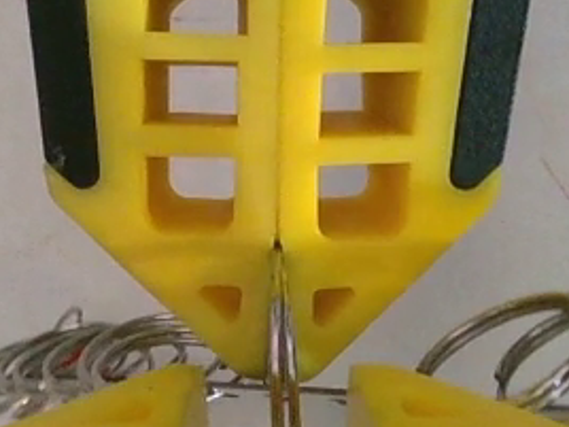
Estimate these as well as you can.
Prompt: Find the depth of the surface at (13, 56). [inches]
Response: Looks like 10.8 inches.

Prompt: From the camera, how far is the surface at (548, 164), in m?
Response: The surface at (548, 164) sits about 0.239 metres away.

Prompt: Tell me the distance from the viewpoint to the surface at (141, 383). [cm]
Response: I'd estimate 8.8 centimetres.

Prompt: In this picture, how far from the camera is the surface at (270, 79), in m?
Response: It's about 0.087 metres away.

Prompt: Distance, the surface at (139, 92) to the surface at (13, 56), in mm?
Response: roughly 205 millimetres

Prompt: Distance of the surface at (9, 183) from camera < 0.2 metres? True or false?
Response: False.

